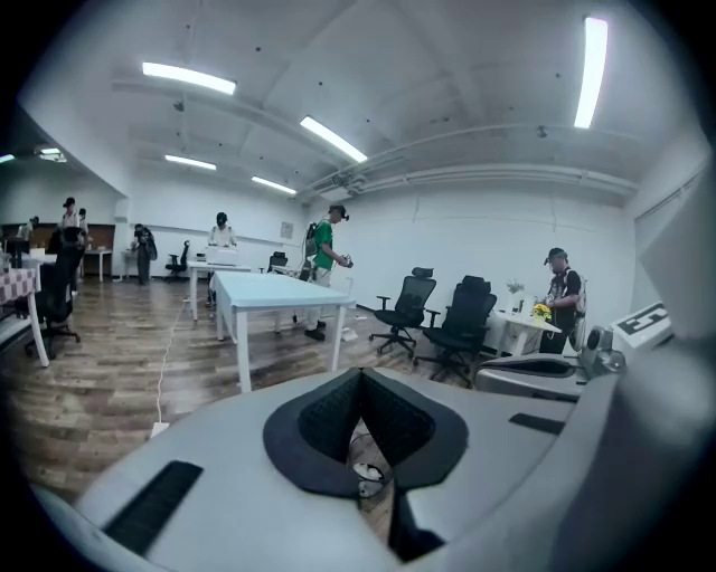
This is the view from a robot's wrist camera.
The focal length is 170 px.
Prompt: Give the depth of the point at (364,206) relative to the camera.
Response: 413.7 cm

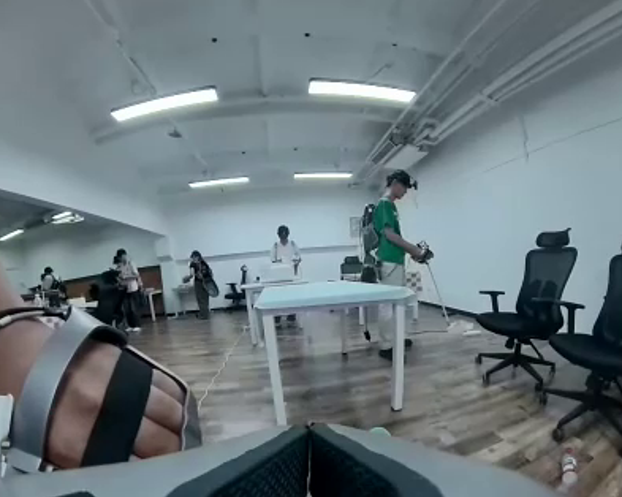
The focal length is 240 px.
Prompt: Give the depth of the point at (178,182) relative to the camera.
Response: 525.8 cm

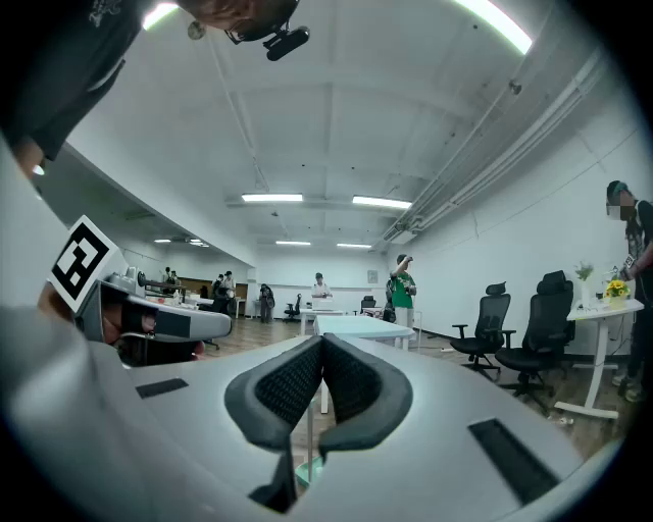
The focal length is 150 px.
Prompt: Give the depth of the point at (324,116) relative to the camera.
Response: 196.2 cm

